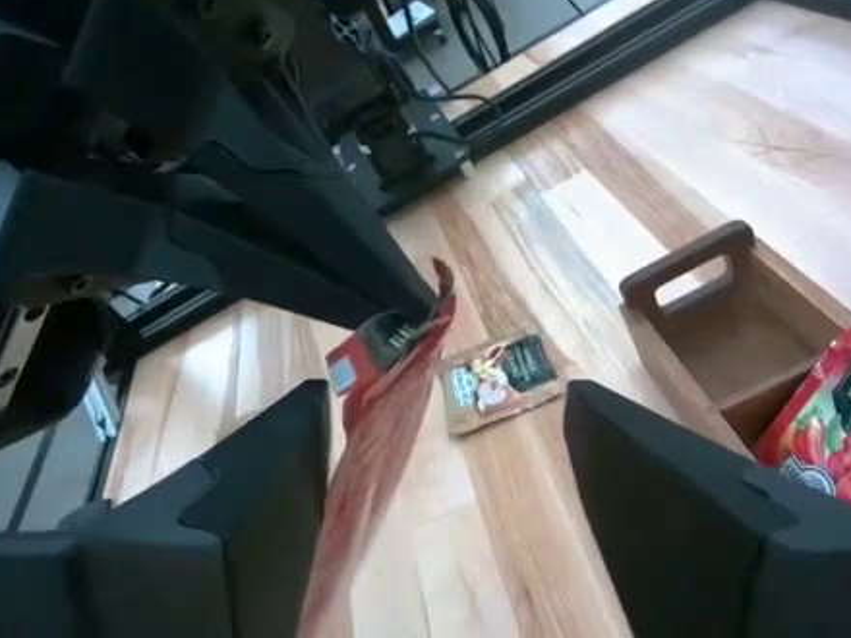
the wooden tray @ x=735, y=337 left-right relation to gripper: right
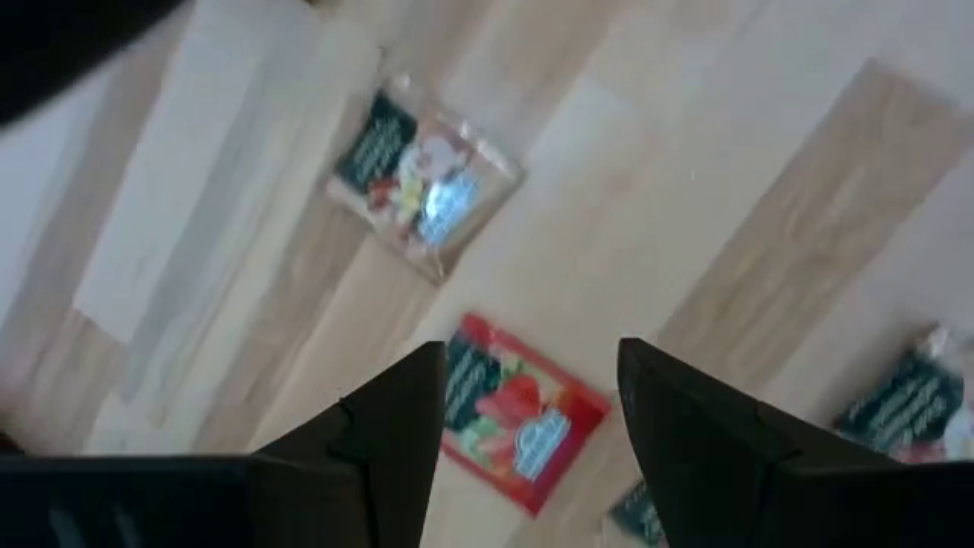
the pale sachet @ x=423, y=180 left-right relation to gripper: left
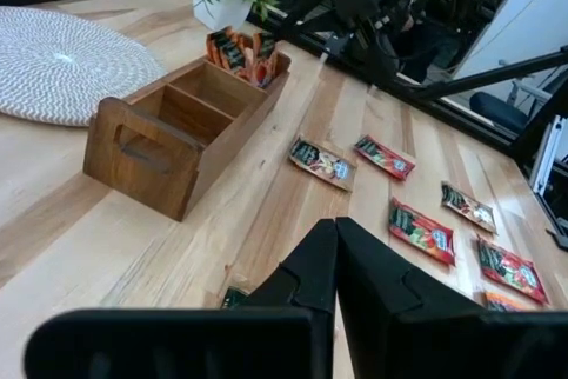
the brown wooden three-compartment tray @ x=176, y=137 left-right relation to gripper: left
